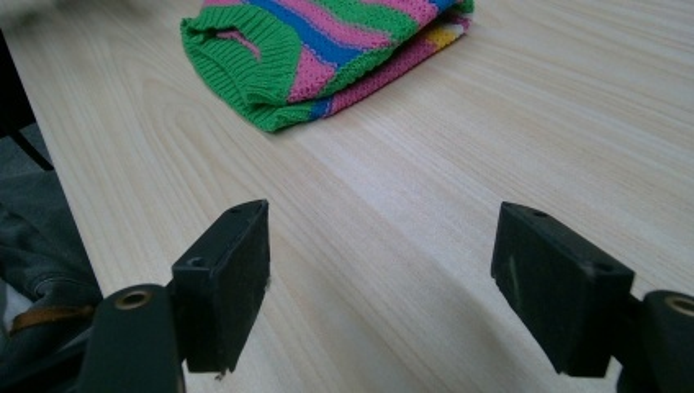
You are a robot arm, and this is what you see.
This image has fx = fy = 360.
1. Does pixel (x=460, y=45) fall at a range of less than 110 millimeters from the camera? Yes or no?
No.
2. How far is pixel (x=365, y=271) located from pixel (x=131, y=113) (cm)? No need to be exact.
~18 centimeters.
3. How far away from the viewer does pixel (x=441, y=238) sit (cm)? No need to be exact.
~13 centimeters.
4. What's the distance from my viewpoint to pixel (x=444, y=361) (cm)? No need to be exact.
~11 centimeters.
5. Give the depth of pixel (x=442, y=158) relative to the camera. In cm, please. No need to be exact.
~15 centimeters.
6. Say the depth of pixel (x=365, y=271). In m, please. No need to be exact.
~0.13 meters.
